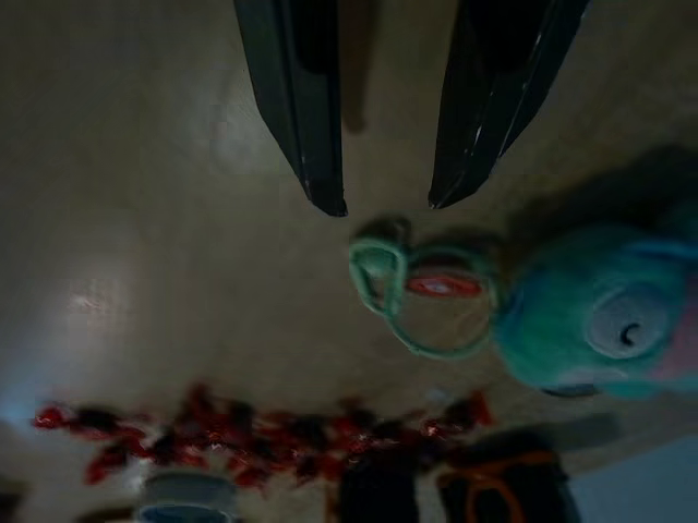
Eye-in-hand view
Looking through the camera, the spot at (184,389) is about 9 inches away.
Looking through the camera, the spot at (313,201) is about 4 inches away.
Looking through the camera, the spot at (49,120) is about 5 inches away.
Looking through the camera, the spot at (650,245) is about 5 inches away.
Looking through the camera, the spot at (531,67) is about 3 inches away.
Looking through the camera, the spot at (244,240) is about 6 inches away.
